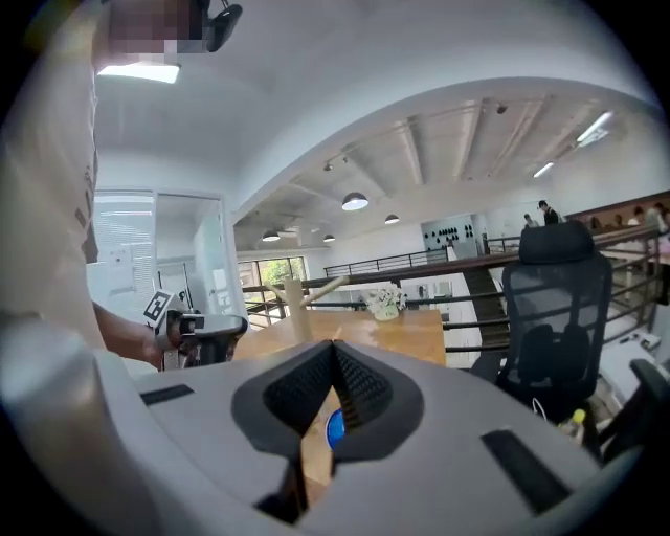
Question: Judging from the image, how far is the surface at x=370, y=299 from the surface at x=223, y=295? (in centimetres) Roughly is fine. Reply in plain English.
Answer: As the crow flies, the surface at x=370, y=299 to the surface at x=223, y=295 is 216 centimetres.

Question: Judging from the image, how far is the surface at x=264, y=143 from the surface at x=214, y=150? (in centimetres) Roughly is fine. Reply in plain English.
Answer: As the crow flies, the surface at x=264, y=143 to the surface at x=214, y=150 is 106 centimetres.

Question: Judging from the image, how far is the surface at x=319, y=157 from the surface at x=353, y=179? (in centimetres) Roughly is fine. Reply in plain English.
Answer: As the crow flies, the surface at x=319, y=157 to the surface at x=353, y=179 is 362 centimetres.

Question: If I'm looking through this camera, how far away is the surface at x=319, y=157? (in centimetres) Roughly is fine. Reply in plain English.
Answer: The surface at x=319, y=157 appears at a camera distance of 139 centimetres.

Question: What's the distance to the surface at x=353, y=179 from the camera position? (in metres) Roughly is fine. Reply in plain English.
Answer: In this image, the depth of the surface at x=353, y=179 is roughly 4.59 metres.

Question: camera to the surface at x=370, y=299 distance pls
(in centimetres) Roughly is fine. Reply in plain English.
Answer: From the lens, the surface at x=370, y=299 is about 82 centimetres away.

